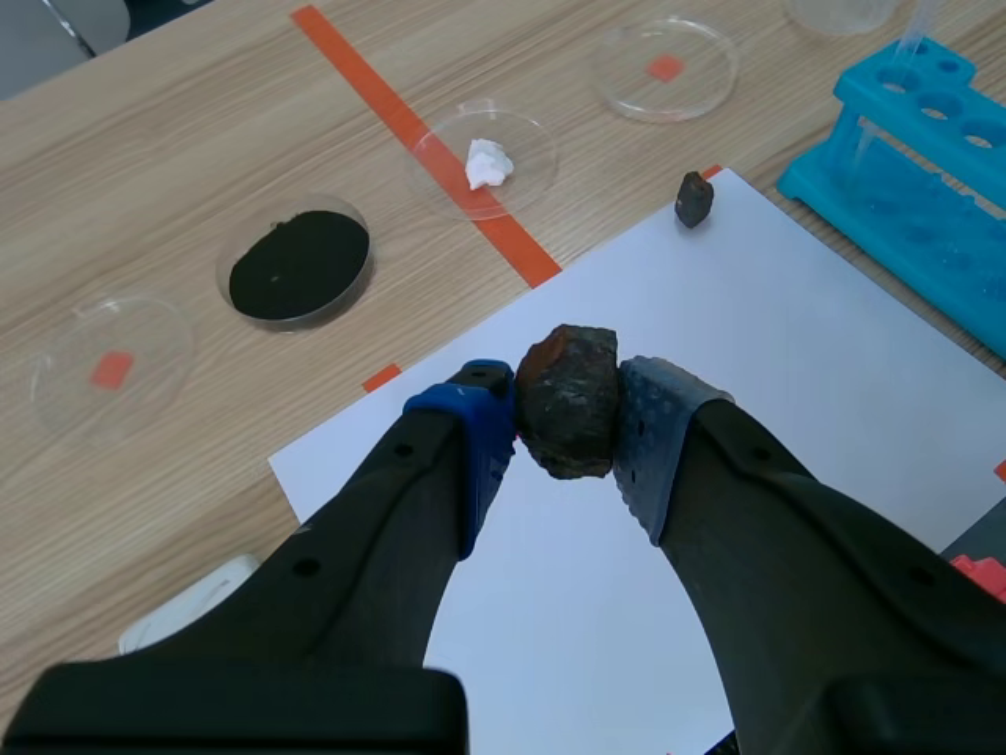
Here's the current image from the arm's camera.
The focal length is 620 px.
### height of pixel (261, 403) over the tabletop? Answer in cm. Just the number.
0.0

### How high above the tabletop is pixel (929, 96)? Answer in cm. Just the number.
6.9

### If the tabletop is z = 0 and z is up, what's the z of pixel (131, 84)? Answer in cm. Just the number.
0.0

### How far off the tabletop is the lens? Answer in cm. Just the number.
26.5

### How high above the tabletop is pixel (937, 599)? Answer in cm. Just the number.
18.8

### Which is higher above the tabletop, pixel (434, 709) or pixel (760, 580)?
pixel (434, 709)

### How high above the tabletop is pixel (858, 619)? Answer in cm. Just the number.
18.3

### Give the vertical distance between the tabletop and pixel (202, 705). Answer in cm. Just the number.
21.0

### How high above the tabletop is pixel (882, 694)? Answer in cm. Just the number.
20.4

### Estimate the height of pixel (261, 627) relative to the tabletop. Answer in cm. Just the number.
19.5

